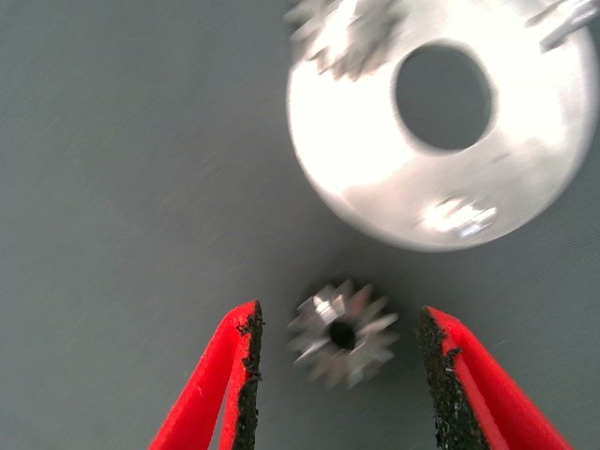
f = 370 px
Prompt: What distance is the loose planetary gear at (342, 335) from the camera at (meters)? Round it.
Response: 0.17

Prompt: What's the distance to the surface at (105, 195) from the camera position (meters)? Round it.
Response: 0.17

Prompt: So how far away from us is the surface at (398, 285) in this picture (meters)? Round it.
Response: 0.17

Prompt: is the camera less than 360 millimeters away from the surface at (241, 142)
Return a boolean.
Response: true

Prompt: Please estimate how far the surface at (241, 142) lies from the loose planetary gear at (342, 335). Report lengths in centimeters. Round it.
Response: 10

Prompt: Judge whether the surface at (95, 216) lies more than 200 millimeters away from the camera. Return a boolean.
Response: false

